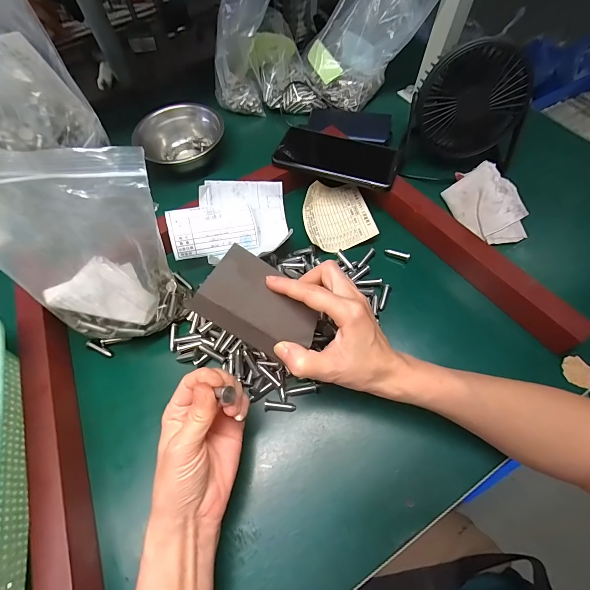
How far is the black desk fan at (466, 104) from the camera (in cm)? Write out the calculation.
Edges: (502, 37), (502, 172)
Physical size ≈ 17.5 cm
Size in pixels = 172 − 37 = 135 px
Focal length ≈ 320 px
Depth = focal length × physical size ÷ size in pixels = 320 × 17.5 ÷ 135 = 41.5 cm
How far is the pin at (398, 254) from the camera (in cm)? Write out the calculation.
Edges: (384, 252), (410, 257)
Physical size ≈ 3.3 cm
Size in pixels = √((410 − 384)² + (257 − 252)²) = 26 px
Depth = focal length × physical size ÷ size in pixels = 320 × 3.3 ÷ 26 = 40.6 cm
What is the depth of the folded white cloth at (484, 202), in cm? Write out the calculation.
Edges: (469, 171), (516, 242)
Physical size ≈ 11.3 cm
Size in pixels = √((516 − 469)² + (242 − 171)²) = 85 px
Depth = focal length × physical size ÷ size in pixels = 320 × 11.3 ÷ 85 = 42.5 cm
